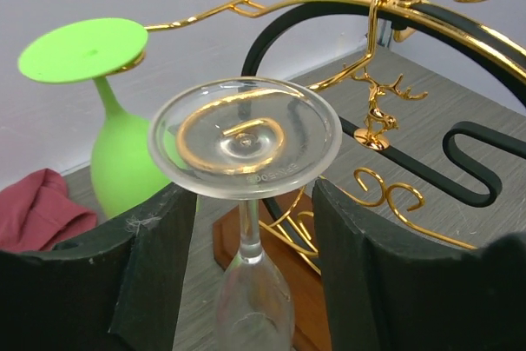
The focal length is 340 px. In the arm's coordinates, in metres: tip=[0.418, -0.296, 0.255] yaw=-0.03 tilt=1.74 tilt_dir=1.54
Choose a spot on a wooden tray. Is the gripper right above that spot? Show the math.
Wooden tray: pixel (312, 337)
Spot straight below the gripper: (253, 182)
Gap right in the image ≈ 0.049 m
Gap up in the image ≈ 0.014 m (as if seen from straight overhead; perspective puts the point's pixel below the landing spot)
Image right, in the arm's axes = (cos(yaw), sin(yaw)) = (cos(-0.03), sin(-0.03)) = (1.000, -0.030)
Image up, in the arm's axes = (-sin(yaw), cos(yaw)) = (0.030, 1.000)
Move = gap right · image right + gap up · image up = 0.049 · (1.000, -0.030) + 0.014 · (0.030, 1.000) = (0.049, 0.013) m
Target = tip + move = (0.418, -0.296) + (0.049, 0.013) = (0.467, -0.283) m
Distance to move = √(0.049² + 0.013²) = 0.051 m
Lined up (within 0.02 m)? 0.051 ≥ 0.02, so no
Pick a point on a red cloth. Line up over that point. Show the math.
Red cloth: pixel (31, 215)
Spot straight below the gripper: (253, 182)
Gap right in the image ≈ -0.266 m
Gap up in the image ≈ 0.142 m (as if seen from straight overhead; perspective puts the point's pixel below the landing spot)
Image right, in the arm's axes = (cos(yaw), sin(yaw)) = (cos(-0.03), sin(-0.03)) = (1.000, -0.030)
Image up, in the arm's axes = (-sin(yaw), cos(yaw)) = (0.030, 1.000)
Move = gap right · image right + gap up · image up = -0.266 · (1.000, -0.030) + 0.142 · (0.030, 1.000) = (-0.262, 0.150) m
Target = tip + move = (0.418, -0.296) + (-0.262, 0.150) = (0.156, -0.146) m
Distance to move = √((-0.262)² + 0.150²) = 0.302 m
Lined up to begin with (within 0.02 m)? 0.302 ≥ 0.02, so no
